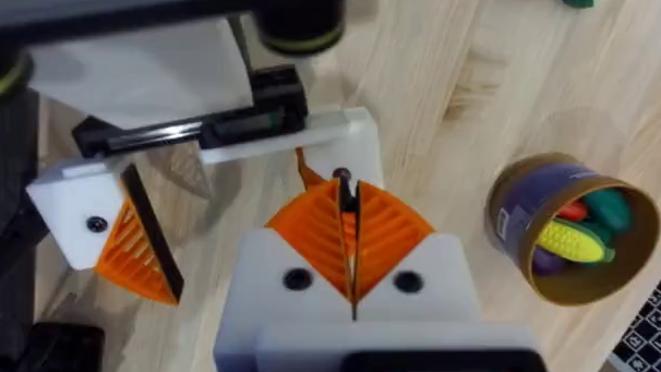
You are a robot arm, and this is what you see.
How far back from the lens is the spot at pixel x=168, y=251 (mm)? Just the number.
246
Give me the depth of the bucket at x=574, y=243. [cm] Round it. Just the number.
38
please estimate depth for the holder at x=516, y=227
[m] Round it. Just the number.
0.39
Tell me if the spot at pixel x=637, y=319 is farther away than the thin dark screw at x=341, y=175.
Yes.
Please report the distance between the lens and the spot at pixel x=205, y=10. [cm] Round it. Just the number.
6
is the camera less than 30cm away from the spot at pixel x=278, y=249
Yes.
